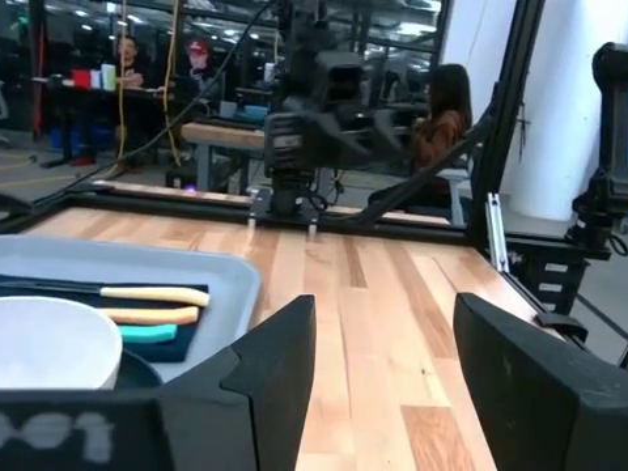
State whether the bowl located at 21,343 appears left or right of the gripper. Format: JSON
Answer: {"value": "left"}
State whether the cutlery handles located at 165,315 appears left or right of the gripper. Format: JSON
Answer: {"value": "left"}
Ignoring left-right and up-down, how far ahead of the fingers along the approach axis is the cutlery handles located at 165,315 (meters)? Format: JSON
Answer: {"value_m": 0.265}
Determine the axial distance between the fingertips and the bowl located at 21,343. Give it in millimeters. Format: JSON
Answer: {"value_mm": 142}
